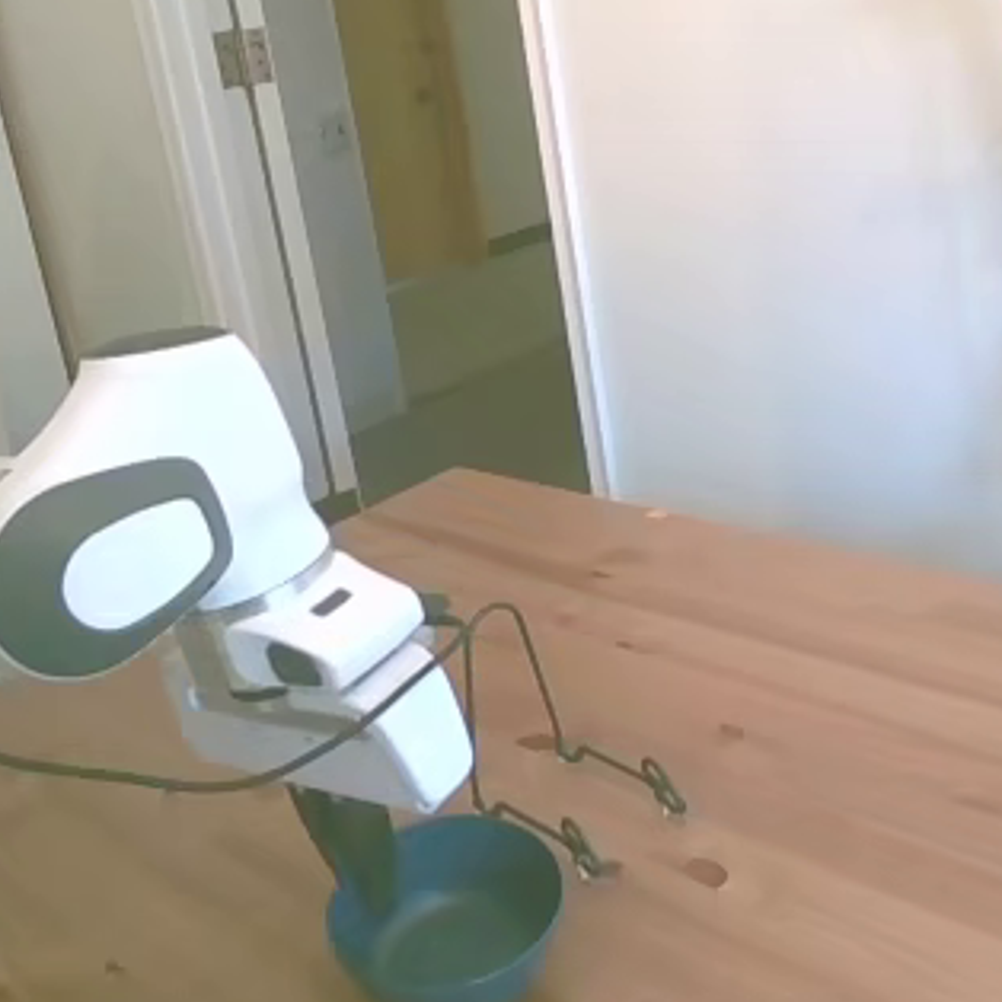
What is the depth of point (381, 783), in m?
0.623
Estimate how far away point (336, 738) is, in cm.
63.1
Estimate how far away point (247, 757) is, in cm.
68.7
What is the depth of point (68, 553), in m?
0.517
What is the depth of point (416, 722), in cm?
60.5
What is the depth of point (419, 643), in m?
0.627
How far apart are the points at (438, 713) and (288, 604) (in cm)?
9.1
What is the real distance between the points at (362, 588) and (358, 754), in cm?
8.2
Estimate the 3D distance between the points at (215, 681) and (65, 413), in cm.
15.5
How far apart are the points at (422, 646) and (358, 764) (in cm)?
6.8
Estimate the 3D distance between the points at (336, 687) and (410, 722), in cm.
4.0
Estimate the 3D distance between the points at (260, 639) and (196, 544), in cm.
7.0
